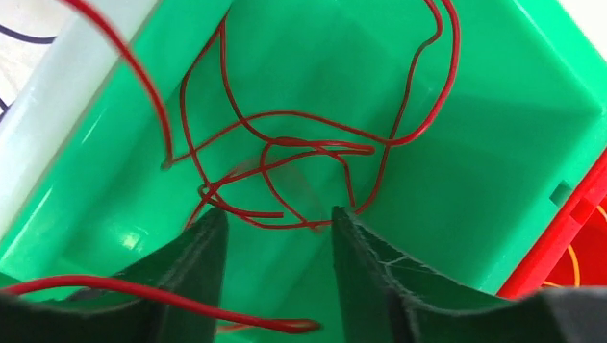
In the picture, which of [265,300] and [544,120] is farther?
[265,300]

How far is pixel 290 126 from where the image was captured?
17.0 centimetres

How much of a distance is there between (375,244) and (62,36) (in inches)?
3.27

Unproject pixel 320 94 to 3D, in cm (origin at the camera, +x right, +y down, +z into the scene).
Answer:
(0.7, -3.2, 17.1)

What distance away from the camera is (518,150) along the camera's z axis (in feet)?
0.447

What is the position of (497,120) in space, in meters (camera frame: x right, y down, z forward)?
(0.068, -0.018, 0.148)

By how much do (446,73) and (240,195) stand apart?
0.093m

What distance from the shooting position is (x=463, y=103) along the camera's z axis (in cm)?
16.5

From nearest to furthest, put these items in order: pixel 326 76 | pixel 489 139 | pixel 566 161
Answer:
pixel 566 161 → pixel 489 139 → pixel 326 76

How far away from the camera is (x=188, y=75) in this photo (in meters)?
0.148

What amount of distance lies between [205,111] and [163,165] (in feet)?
0.084

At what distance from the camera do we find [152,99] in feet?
0.265

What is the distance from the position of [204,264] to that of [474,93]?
0.115 meters

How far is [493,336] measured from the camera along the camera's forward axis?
4.4cm

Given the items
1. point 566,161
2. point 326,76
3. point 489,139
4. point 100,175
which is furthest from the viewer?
point 326,76

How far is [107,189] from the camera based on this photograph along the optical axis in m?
0.151

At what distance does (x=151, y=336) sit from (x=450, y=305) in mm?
47

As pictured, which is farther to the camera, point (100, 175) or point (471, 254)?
point (471, 254)

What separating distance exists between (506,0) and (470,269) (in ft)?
0.248

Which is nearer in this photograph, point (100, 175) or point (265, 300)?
point (100, 175)

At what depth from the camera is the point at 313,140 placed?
0.574 ft

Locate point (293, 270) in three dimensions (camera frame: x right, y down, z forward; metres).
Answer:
(-0.005, 0.044, 0.187)

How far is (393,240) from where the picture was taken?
157mm
